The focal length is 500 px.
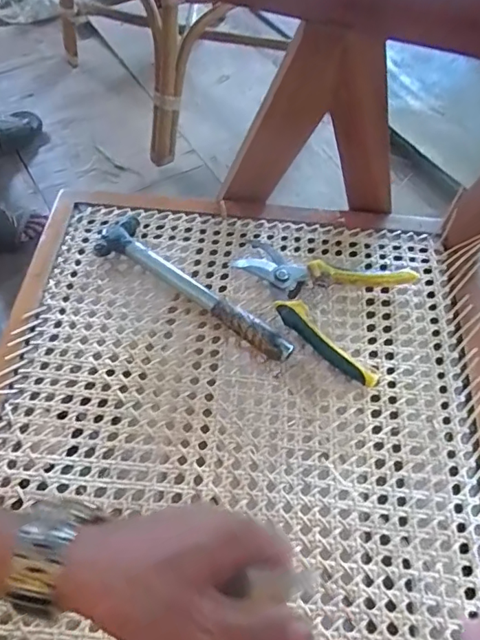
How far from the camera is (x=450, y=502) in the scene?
1.353 ft

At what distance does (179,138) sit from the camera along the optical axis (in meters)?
1.279

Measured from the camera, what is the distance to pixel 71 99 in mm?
1370

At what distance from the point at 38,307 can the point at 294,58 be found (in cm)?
33.0

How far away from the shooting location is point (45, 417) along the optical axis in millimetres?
437

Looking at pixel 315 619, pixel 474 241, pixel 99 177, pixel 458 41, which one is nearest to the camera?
pixel 315 619

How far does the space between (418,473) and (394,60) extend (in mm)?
1361

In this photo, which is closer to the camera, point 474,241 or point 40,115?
point 474,241

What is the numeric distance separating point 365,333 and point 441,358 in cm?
7.4

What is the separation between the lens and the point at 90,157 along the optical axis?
4.109ft

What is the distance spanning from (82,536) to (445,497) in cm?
29.6

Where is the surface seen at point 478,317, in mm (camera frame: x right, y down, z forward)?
(238, -2, 501)

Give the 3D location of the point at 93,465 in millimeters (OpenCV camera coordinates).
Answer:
(-121, 120, 416)

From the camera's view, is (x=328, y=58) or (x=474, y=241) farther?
(x=474, y=241)

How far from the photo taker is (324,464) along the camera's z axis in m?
0.425

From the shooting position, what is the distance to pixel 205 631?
255 mm

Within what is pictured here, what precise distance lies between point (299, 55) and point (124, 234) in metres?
0.237

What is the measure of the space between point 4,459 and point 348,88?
439 mm

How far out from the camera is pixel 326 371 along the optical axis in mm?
470

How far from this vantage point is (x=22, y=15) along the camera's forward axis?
5.034 feet

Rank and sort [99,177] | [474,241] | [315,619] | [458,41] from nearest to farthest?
[315,619] → [458,41] → [474,241] → [99,177]

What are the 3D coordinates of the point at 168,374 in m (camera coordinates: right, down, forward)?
(-0.065, 0.050, 0.462)

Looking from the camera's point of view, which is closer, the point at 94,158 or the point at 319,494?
the point at 319,494
